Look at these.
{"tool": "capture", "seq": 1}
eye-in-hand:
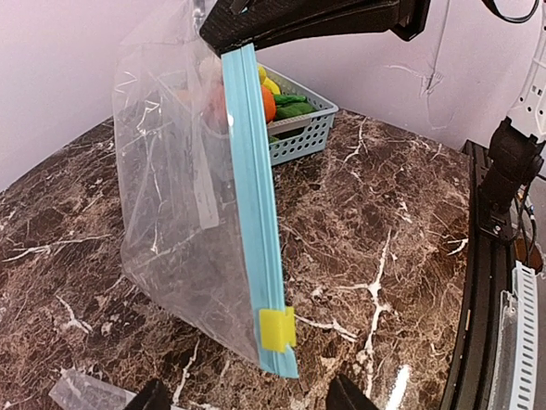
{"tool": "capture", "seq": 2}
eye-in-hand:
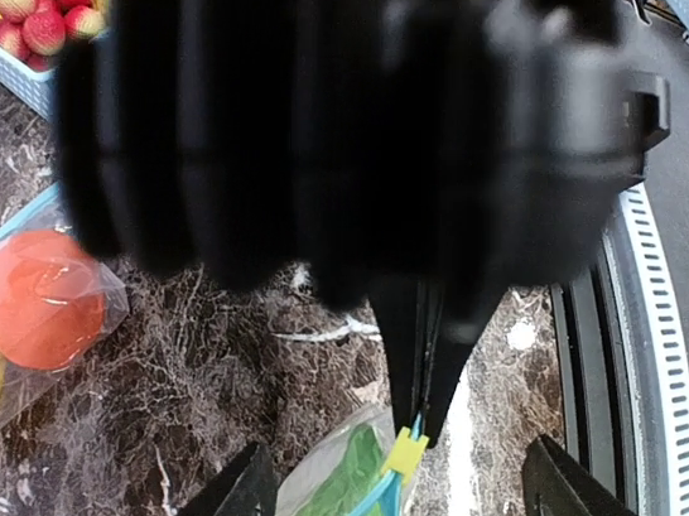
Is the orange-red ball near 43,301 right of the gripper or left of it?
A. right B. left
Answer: B
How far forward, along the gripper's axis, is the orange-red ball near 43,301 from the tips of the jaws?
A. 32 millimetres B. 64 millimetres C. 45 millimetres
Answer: B
